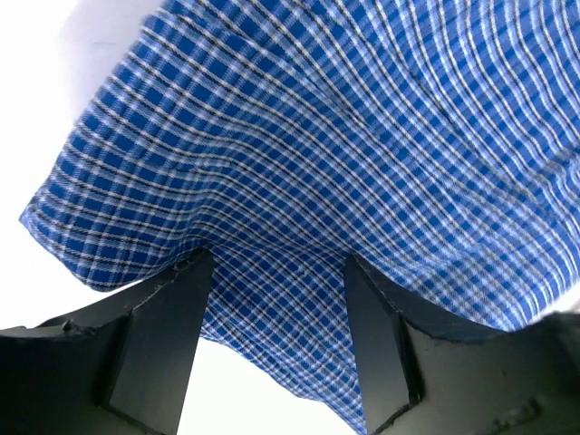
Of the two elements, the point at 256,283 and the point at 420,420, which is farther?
the point at 256,283

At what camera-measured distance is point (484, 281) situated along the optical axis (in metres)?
0.158

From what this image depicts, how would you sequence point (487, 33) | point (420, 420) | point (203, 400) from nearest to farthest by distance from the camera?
point (420, 420) → point (487, 33) → point (203, 400)

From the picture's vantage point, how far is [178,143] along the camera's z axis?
108 mm

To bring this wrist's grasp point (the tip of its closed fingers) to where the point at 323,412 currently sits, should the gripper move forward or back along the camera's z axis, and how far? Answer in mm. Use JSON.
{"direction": "forward", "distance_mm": 89}

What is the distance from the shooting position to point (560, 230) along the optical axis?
0.154 meters

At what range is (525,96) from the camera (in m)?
0.139

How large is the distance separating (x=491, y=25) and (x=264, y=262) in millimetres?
123

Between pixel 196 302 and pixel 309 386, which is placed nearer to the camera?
pixel 196 302

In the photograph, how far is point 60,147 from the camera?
0.364 feet

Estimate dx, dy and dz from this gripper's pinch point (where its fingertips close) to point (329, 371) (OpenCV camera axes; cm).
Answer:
(2.4, 5.2, 1.3)

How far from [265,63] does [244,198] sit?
1.92 inches

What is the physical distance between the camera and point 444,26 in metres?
0.122

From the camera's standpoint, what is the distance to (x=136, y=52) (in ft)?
0.312

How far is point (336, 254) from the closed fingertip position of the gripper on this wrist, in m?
0.026

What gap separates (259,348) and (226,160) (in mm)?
84

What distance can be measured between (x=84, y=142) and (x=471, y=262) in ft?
0.506

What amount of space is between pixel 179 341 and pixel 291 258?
0.057 meters

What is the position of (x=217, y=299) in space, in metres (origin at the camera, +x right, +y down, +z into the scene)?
(-0.031, 0.033, 0.150)

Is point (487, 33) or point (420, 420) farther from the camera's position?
point (487, 33)

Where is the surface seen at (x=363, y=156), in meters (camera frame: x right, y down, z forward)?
(0.027, -0.024, 0.133)

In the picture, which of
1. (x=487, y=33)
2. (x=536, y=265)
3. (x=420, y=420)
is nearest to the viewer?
(x=420, y=420)

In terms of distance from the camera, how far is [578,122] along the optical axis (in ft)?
0.479

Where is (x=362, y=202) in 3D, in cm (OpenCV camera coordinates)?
(2.9, -0.7, 14.0)

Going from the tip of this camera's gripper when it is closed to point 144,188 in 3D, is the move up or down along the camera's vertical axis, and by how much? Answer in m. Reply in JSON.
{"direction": "up", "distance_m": 0.027}

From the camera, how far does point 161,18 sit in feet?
0.306

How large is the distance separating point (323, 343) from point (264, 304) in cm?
3.2
